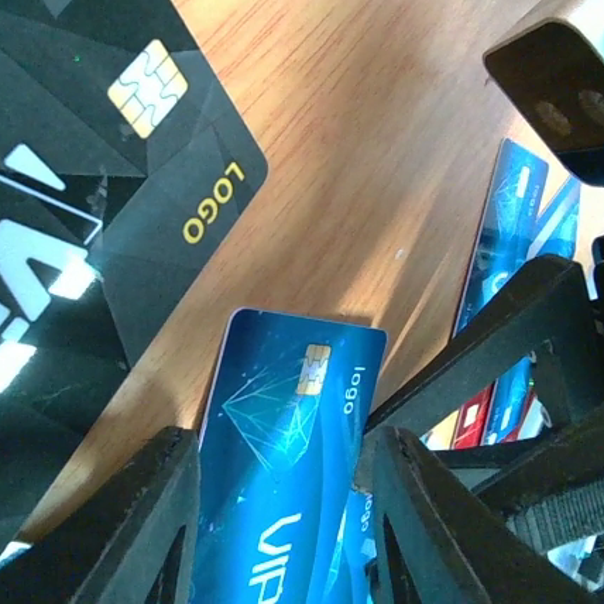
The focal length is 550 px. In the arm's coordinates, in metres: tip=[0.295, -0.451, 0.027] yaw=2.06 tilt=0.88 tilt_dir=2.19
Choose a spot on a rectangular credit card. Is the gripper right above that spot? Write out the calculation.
Rectangular credit card: pixel (297, 377)
Going straight down, the gripper lands at: (233, 426)
Offset right in the image ~ 0.018 m
Offset up in the image ~ 0.002 m
Image right, in the arm's axes = (cos(yaw), sin(yaw)) = (cos(2.06), sin(2.06)) = (-0.470, 0.883)
Image up, in the arm's axes = (-sin(yaw), cos(yaw)) = (-0.883, -0.470)
Move = offset right * image right + offset up * image up = 0.018 * (-0.470, 0.883) + 0.002 * (-0.883, -0.470) = (-0.010, 0.015) m
Goal = tip + move = (0.295, -0.451) + (-0.010, 0.015) = (0.285, -0.436) m
Length of the move = sqrt((-0.010)**2 + 0.015**2) = 0.018 m
Lined up (within 0.02 m)? 0.018 < 0.02, so yes
